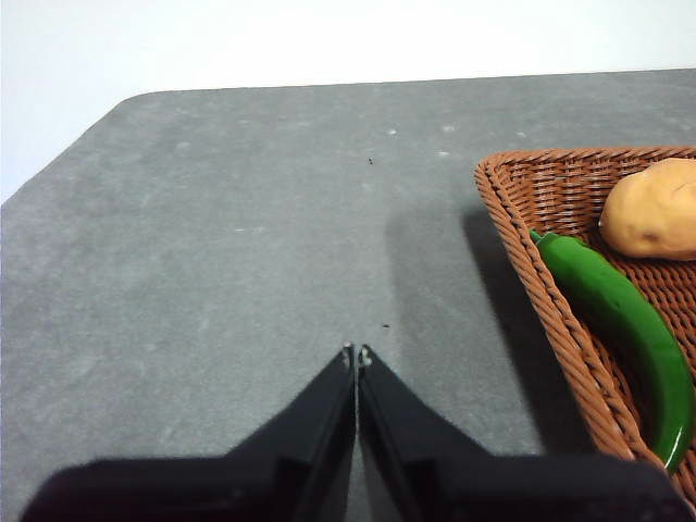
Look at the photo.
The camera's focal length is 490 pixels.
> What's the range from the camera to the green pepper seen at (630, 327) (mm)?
248
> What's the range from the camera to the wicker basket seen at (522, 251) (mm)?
258
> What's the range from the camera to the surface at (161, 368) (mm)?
287
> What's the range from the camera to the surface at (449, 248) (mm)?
376
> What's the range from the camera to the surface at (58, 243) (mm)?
399
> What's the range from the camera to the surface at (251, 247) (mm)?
386
